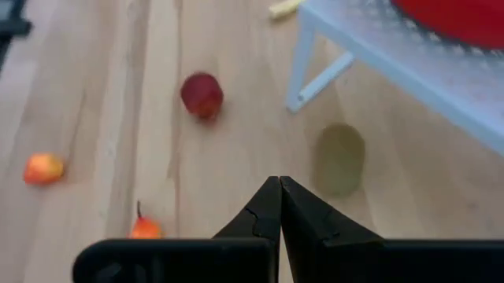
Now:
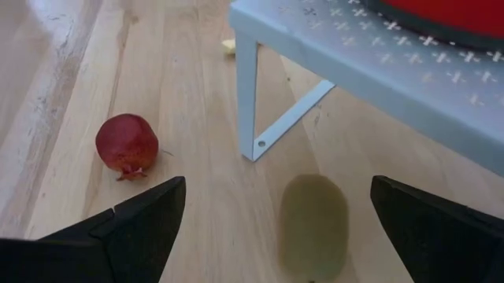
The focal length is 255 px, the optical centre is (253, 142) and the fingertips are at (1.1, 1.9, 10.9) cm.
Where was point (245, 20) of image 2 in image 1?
[310, 16]
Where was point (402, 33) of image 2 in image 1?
[416, 31]
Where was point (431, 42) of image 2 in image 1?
[436, 39]
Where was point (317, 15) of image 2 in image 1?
[360, 14]
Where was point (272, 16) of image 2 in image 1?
[329, 15]
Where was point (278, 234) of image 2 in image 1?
[312, 165]
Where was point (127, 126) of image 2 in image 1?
[206, 82]
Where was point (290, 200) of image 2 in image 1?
[325, 140]
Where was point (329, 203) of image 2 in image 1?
[353, 144]
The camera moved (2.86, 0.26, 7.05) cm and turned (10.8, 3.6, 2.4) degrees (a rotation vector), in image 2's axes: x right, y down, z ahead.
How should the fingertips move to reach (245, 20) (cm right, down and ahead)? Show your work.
In image 1: (310, 16)
Lens distortion: small
Without the rotation = (310, 16) rotated by (-10.8, -3.6, -2.4) degrees = (286, 71)
Shift in y = 71 - 20 = 51 px
Pixels from centre = 71 - 142 = -71 px
Depth = (focal length * move down - pixels from centre * move ahead) / shift = (255 * 0.26 - (-71) * 7.05) / 51 = (66.3 - (-500.55)) / 51 = 566.85 / 51 = 11.1 cm
Right of the camera = (x - centre x) * depth / focal length = (245 - 253) * 11.1 / 255 = -0.3 cm
Down from the camera = (y - centre y) * depth / focal length = (20 - 142) * 11.1 / 255 = -5.3 cm
From the fingertips = (right, down, depth) - fingertips = (-0.3, -5.3, 11.1) - (1.1, 1.9, 10.9) = (-1.4, -7.2, 0.2) cm
If I closed now, would that point be between the fingertips? no
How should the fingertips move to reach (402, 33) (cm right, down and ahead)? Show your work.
In image 1: (416, 31)
Lens distortion: small
Without the rotation = (416, 31) rotated by (-10.8, -3.6, -2.4) degrees = (382, 82)
Shift in y = 82 - 33 = 49 px
Pixels from centre = 82 - 142 = -60 px
Depth = (focal length * move down - pixels from centre * move ahead) / shift = (255 * 0.26 - (-60) * 7.05) / 49 = (66.3 - (-423)) / 49 = 489.3 / 49 = 10.0 cm
Right of the camera ~ 5.9 cm
Down from the camera ~ -4.4 cm
From the fingertips = (right, down, depth) - fingertips = (5.9, -4.4, 10.0) - (1.1, 1.9, 10.9) = (4.8, -6.3, -0.9) cm
If I closed now, would that point be between the fingertips? no
